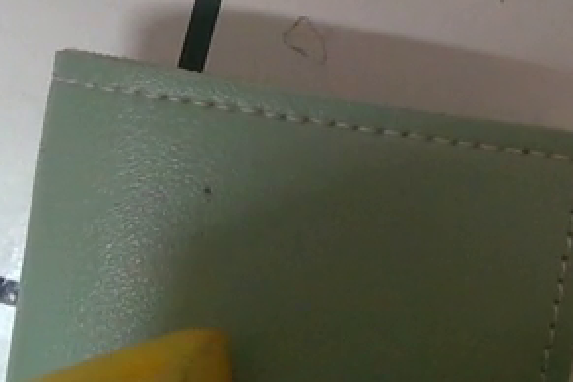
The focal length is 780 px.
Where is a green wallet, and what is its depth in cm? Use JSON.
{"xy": [392, 262], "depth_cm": 9.3}
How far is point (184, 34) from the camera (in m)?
0.12
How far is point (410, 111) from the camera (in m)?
0.09
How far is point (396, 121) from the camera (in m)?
0.09
